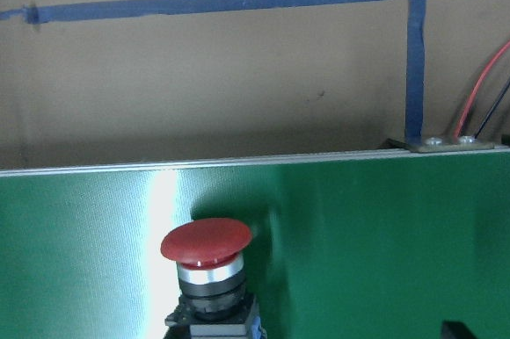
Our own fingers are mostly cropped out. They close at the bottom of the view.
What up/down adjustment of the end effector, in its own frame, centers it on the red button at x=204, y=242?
Up by 3.3 cm.
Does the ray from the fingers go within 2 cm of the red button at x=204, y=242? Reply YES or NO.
NO.
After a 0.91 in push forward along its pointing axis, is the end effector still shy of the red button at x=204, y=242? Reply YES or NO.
NO.
